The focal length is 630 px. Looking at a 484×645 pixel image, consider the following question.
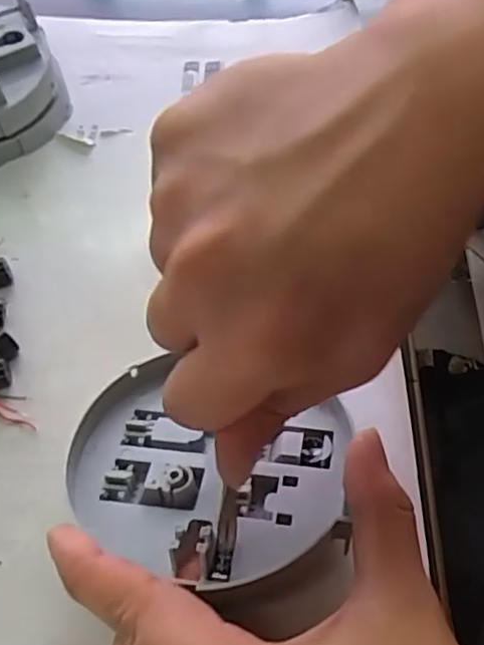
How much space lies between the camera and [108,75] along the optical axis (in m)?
0.399

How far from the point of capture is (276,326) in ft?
0.524

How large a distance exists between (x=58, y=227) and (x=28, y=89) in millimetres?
76

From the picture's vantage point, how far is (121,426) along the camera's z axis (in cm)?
25.4

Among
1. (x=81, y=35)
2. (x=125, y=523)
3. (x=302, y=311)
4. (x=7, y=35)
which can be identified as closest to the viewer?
(x=302, y=311)

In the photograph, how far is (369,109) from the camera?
16.5 centimetres

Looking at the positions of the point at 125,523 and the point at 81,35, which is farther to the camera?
the point at 81,35

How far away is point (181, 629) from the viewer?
0.559ft

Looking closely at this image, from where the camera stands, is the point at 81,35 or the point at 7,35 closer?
the point at 7,35

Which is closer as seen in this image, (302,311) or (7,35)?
(302,311)

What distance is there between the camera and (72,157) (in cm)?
36.2

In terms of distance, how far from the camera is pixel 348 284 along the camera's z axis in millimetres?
161

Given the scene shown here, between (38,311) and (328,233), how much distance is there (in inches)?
7.44

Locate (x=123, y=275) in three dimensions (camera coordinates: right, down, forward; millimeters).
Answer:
(-55, -21, 315)

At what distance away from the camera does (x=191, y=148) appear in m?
0.173

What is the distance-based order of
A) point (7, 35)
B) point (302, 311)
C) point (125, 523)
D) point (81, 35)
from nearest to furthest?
point (302, 311) < point (125, 523) < point (7, 35) < point (81, 35)

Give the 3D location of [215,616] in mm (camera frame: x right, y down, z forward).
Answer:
(-7, 85, 177)

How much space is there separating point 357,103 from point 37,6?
39.22 inches

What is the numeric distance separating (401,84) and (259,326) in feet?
0.243

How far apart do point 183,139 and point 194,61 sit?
251 millimetres

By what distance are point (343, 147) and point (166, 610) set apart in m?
0.136

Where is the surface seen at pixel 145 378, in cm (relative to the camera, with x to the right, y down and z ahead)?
(-3.8, 2.4, 26.4)

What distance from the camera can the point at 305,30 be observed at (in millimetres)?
421
